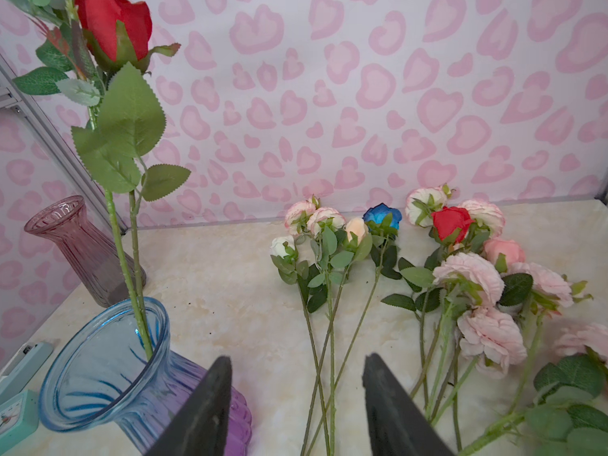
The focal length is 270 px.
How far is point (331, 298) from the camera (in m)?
0.464
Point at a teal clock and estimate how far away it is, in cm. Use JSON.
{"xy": [12, 420], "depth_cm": 41.3}
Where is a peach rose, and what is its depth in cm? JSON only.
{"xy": [489, 329], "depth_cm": 31.2}
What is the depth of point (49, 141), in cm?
68.0
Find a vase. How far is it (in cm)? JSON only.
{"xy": [101, 386], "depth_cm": 23.5}
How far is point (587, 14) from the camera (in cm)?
37.7
